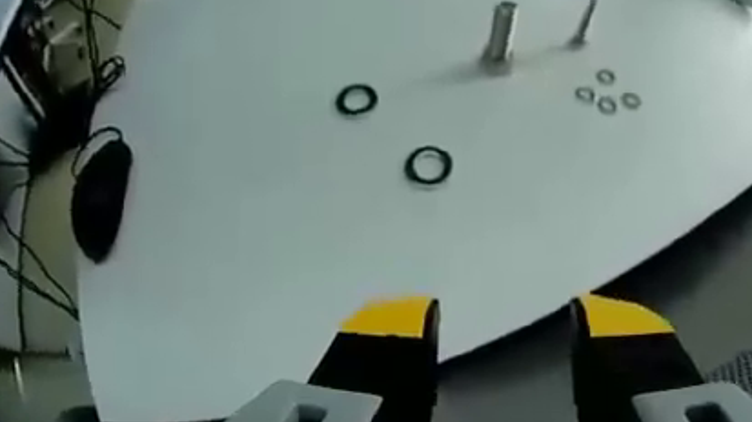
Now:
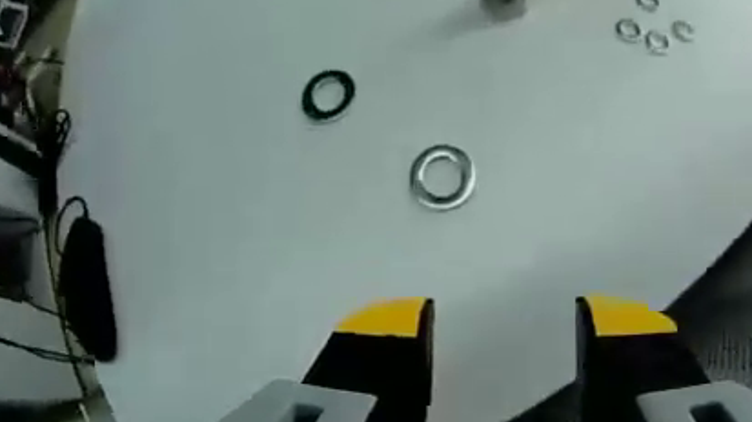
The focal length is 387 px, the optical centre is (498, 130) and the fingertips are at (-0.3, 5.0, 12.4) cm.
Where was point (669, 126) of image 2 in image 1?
[607, 164]
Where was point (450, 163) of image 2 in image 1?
[437, 159]
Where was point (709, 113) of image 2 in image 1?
[643, 160]
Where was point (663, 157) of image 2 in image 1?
[599, 185]
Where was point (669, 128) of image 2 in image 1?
[607, 165]
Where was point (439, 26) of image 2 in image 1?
[446, 71]
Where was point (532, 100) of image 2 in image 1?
[505, 131]
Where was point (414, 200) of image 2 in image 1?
[406, 179]
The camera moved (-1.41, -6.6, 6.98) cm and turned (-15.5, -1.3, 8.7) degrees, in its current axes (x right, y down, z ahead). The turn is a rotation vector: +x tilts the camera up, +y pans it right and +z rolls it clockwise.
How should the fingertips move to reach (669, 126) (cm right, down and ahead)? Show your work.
Same point in image 1: (607, 164)
Lens distortion: small
Without the rotation = (607, 164) rotated by (15.5, 1.3, -8.7) degrees = (615, 40)
Parallax in y = 40 - 126 = -86 px
Pixels from centre = 40 - 130 = -90 px
Depth = (focal length * move down - pixels from centre * move ahead) / parallax = (387 * (-6.6) - (-90) * 6.98) / (-86) = (-2554.2 - (-628.2)) / (-86) = -1926 / (-86) = 22.4 cm
Right of the camera ≈ 10.6 cm
Down from the camera ≈ -0.2 cm
From the fingertips = (right, down, depth) - fingertips = (10.6, -0.2, 22.4) - (-0.3, 5.0, 12.4) = (10.9, -5.2, 10.0) cm
Between the fingers? no
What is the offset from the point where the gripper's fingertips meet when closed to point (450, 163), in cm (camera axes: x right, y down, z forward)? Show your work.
Same point in image 1: (437, 159)
Lens distortion: small
Without the rotation = (437, 159) rotated by (15.5, 1.3, -8.7) degrees = (442, 62)
Parallax in y = 62 - 163 = -101 px
Pixels from centre = 62 - 130 = -68 px
Depth = (focal length * move down - pixels from centre * move ahead) / parallax = (387 * (-6.6) - (-68) * 6.98) / (-101) = (-2554.2 - (-474.64)) / (-101) = -2079.56 / (-101) = 20.6 cm
Right of the camera = (x - centre x) * depth / focal length = (450 - 498) * 20.6 / 387 = -2.6 cm
Down from the camera = (y - centre y) * depth / focal length = (163 - 130) * 20.6 / 387 = 1.8 cm
From the fingertips = (right, down, depth) - fingertips = (-2.6, 1.8, 20.6) - (-0.3, 5.0, 12.4) = (-2.3, -3.2, 8.2) cm
Between the fingers? no
